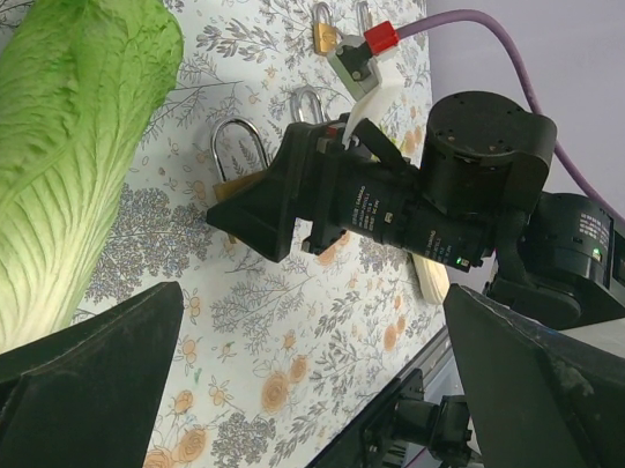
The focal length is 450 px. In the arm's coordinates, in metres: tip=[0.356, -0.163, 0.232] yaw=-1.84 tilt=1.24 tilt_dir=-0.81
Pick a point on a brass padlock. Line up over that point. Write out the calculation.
Brass padlock: pixel (225, 188)
Where the gripper would land: (85, 284)
Error right in the picture ≈ 0.140 m
Error up in the picture ≈ 0.074 m
Picture right, in the arm's axes = (cos(yaw), sin(yaw)) = (cos(-1.84), sin(-1.84)) = (-0.266, -0.964)
Picture up, in the arm's axes = (-sin(yaw), cos(yaw)) = (0.964, -0.266)
Move = error right × picture right + error up × picture up = 0.140 × (-0.266, -0.964) + 0.074 × (0.964, -0.266) = (0.034, -0.155) m
Goal = tip + move = (0.356, -0.163) + (0.034, -0.155) = (0.390, -0.318) m
Distance to move = √(0.034² + (-0.155)²) = 0.159 m
Already lined up (within 0.02 m)? 0.159 ≥ 0.02, so no
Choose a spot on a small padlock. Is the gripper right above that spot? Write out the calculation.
Small padlock: pixel (325, 32)
Where the gripper would land: (85, 284)
Error right in the picture ≈ 0.285 m
Error up in the picture ≈ 0.273 m
Picture right, in the arm's axes = (cos(yaw), sin(yaw)) = (cos(-1.84), sin(-1.84)) = (-0.266, -0.964)
Picture up, in the arm's axes = (-sin(yaw), cos(yaw)) = (0.964, -0.266)
Move = error right × picture right + error up × picture up = 0.285 × (-0.266, -0.964) + 0.273 × (0.964, -0.266) = (0.187, -0.347) m
Goal = tip + move = (0.356, -0.163) + (0.187, -0.347) = (0.543, -0.510) m
Distance to move = √(0.187² + (-0.347)²) = 0.394 m
Lined up (within 0.02 m)? 0.394 ≥ 0.02, so no
